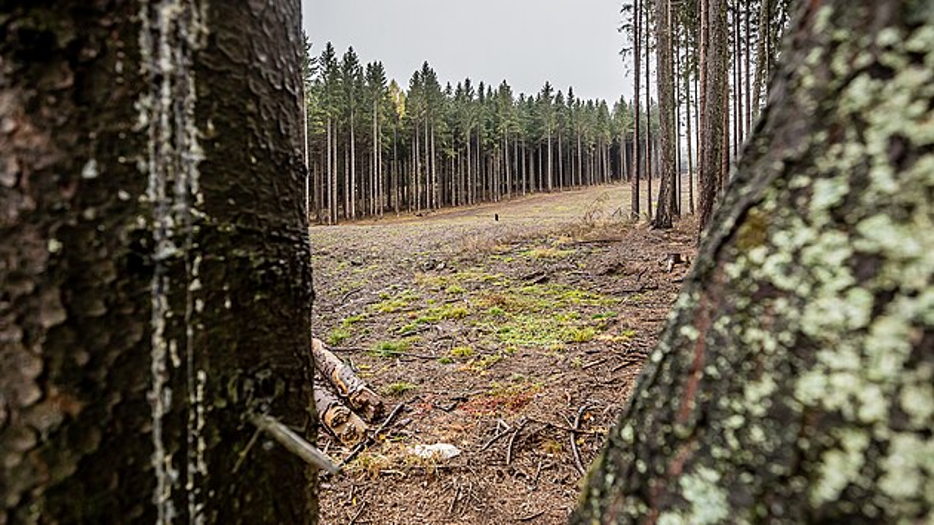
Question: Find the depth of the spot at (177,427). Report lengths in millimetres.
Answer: Close to 2908 mm.

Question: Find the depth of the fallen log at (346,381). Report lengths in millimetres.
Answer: Close to 4979 mm.

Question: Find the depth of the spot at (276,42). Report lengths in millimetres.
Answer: Close to 3004 mm.

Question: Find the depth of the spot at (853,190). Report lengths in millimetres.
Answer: Close to 2732 mm.

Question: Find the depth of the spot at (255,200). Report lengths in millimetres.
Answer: Close to 2981 mm.

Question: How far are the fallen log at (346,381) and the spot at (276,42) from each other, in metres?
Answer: It comes to 2.820 m.

